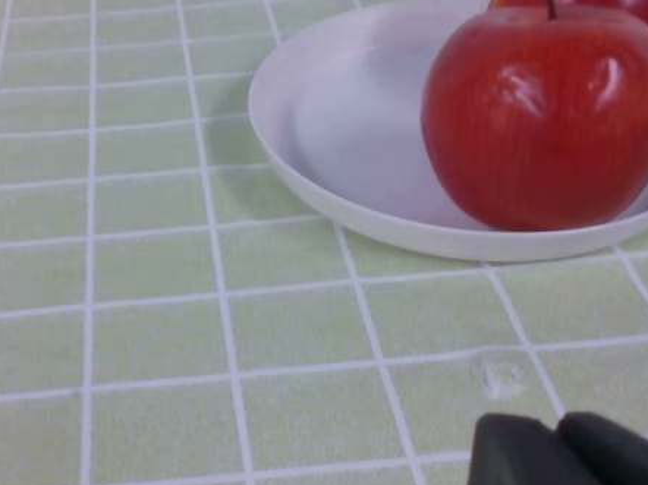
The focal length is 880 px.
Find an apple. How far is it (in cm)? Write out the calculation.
Position in the image: (550, 98)
Edge pixels: (502, 229), (588, 6)
Size in the image = √((588 - 502)² + (229 - 6)²) = 239 px
Physical size ≈ 8.2 cm
Depth = focal length · physical size / size in the image = 880 · 8.2 / 239 = 30.2 cm
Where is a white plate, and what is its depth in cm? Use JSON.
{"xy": [334, 97], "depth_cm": 40.9}
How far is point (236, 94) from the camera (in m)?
0.42
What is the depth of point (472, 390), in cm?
27.8
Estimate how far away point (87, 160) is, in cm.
38.8
